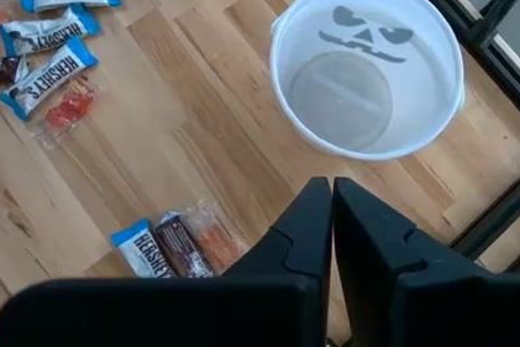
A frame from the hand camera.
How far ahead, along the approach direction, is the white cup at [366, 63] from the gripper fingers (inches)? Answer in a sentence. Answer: The forward distance from the fingertips along the gripper's pointing direction to the white cup at [366, 63] is 12.7 in.
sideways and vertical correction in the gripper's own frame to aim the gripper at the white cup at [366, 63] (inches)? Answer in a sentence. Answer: It's 2.3 in right and 1.3 in down in the gripper's frame.
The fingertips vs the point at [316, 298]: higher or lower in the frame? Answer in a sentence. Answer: In the frame, the fingertips appear higher than the point at [316, 298].
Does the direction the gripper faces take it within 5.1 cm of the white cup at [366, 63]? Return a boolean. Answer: False
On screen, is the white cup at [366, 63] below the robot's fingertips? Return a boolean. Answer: False.
